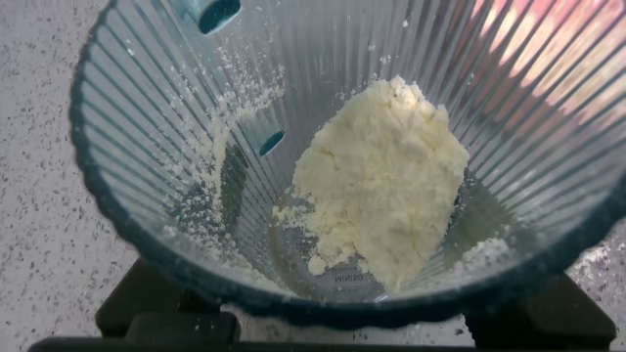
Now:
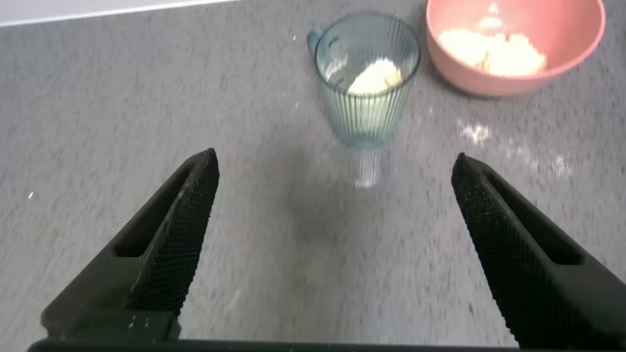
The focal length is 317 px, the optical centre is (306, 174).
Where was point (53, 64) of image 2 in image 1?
out of view
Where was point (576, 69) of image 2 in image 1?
out of view
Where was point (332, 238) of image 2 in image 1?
out of view
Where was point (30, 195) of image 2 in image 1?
out of view
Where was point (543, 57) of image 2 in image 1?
out of view
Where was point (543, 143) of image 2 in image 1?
out of view
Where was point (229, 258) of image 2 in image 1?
out of view
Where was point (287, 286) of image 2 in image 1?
out of view
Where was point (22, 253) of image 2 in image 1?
out of view
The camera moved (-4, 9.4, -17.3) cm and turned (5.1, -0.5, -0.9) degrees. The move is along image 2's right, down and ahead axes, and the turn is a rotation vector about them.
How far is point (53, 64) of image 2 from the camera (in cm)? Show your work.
Match in image 1: out of view, so can't triangulate
Estimated depth ≈ 45.9 cm
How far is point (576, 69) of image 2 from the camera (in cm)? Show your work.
Match in image 1: out of view, so can't triangulate
Estimated depth ≈ 33.4 cm
